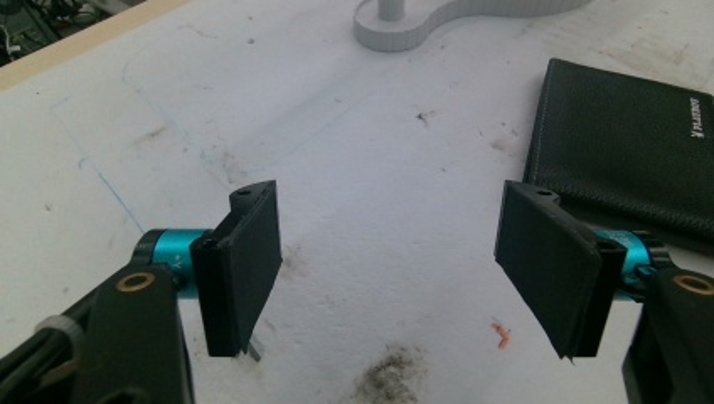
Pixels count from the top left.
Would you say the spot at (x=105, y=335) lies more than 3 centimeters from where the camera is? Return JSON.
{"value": true}
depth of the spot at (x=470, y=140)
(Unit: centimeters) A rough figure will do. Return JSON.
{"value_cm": 22}
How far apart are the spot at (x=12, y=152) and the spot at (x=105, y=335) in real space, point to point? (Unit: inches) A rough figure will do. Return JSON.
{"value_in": 10}
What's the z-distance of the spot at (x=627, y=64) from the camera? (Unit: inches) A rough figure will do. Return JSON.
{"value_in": 10}
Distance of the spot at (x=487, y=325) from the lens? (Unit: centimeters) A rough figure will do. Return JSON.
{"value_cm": 17}
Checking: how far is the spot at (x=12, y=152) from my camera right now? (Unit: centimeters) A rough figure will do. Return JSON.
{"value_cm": 24}
